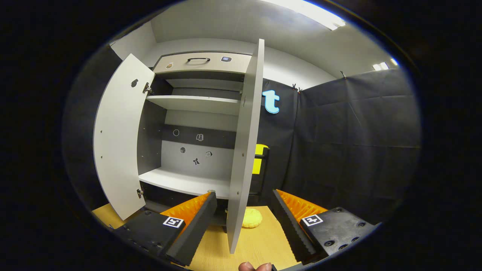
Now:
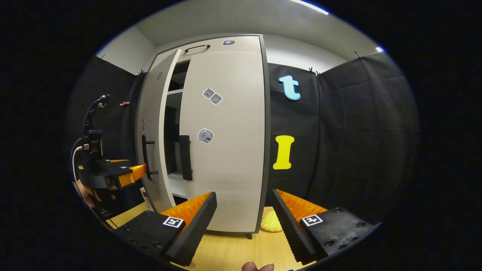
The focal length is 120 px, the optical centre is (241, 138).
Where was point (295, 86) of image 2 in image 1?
[276, 100]
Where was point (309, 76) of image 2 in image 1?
[291, 92]
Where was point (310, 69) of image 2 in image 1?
[293, 85]
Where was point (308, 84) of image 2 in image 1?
[289, 100]
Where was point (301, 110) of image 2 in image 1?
[278, 123]
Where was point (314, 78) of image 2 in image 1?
[296, 95]
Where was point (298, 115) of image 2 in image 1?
[274, 127]
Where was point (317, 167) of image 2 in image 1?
[288, 175]
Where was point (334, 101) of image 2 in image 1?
[310, 117]
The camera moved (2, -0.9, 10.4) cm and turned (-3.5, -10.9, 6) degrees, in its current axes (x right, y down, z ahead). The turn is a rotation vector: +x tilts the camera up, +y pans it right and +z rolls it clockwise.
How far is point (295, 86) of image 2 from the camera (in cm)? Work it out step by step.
In image 1: (276, 100)
Lens distortion: too large to triangulate
Estimated depth ~ 96.9 cm
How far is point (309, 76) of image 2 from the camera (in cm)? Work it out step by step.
In image 1: (291, 92)
Lens distortion: too large to triangulate
Estimated depth ~ 98.7 cm
